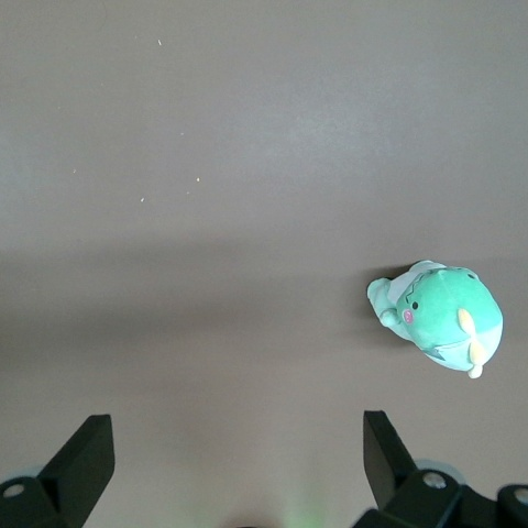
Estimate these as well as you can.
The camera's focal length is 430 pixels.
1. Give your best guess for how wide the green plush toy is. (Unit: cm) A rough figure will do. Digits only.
10
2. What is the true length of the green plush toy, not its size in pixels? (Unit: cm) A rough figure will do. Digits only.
15
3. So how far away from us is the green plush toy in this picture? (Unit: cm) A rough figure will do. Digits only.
44
